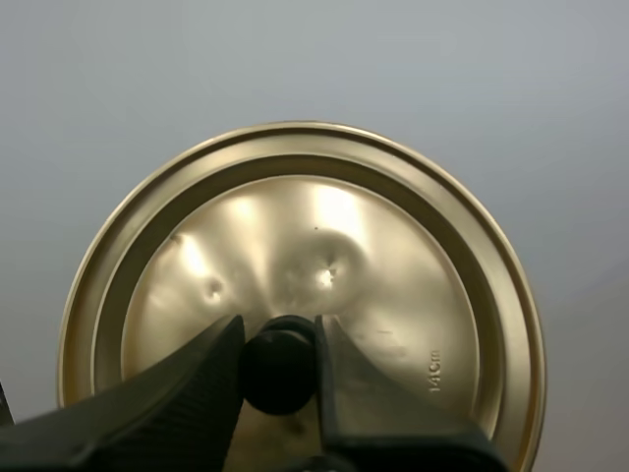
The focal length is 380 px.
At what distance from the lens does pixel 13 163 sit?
1.474 feet

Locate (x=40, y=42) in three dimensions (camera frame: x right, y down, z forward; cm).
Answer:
(-31.8, -21.8, 43.0)

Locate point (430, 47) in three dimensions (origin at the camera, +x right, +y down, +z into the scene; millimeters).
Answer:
(129, -221, 447)

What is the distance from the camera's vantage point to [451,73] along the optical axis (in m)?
0.451

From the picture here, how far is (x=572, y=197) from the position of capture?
1.540 ft

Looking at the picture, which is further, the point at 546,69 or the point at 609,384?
the point at 609,384

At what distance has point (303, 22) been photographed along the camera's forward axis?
44.0 cm

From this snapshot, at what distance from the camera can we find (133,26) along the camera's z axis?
427mm

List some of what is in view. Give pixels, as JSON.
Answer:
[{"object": "gold lid", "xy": [296, 285]}]

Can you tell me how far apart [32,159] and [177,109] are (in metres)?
0.185

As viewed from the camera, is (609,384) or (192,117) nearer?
(192,117)

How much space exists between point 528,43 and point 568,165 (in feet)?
0.503

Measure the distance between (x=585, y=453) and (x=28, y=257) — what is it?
789 mm

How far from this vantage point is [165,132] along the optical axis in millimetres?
439

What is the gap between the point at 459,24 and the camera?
442 mm

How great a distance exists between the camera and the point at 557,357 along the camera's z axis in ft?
1.662

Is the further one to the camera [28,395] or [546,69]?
[28,395]

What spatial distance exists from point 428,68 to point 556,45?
15.1cm
